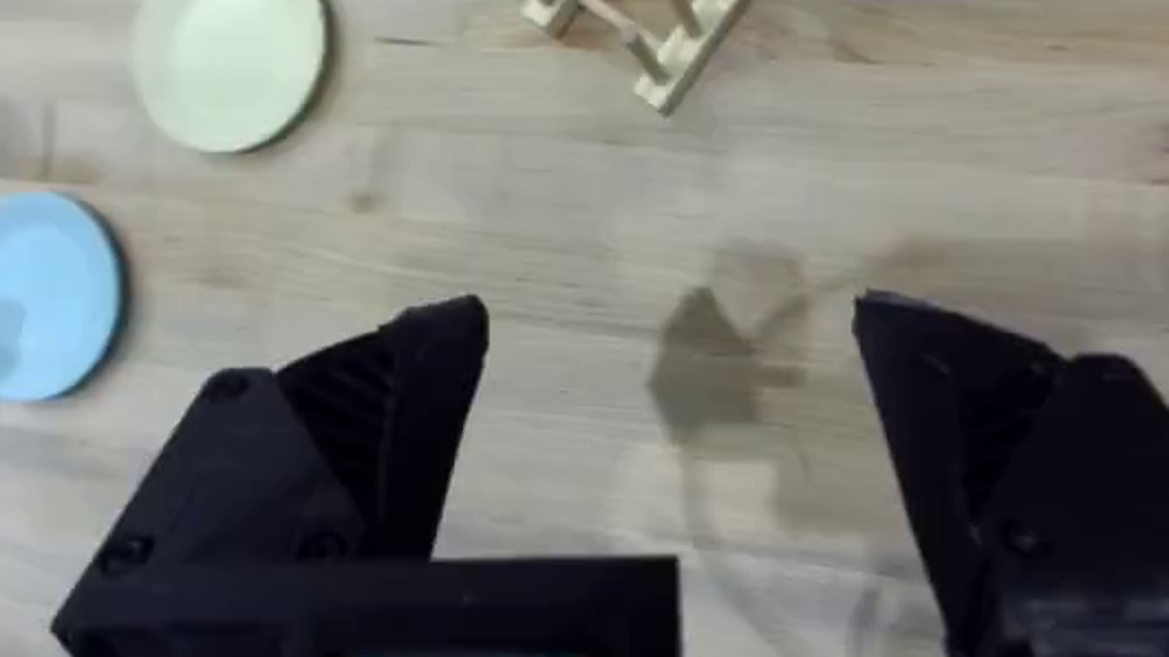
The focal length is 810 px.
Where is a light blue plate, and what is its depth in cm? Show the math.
Pixel: (36, 274)
Endpoints: (37, 195), (37, 400)
Size in the image = 400 - 195 = 205 px
Real size ~ 11.4 cm
Distance = focal length * real size / size in the image = 810 * 11.4 / 205 = 45.0 cm
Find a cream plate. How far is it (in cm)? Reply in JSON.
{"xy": [228, 38], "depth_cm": 42.9}
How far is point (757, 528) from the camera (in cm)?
36.2
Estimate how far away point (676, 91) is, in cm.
37.2
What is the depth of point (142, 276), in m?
0.44
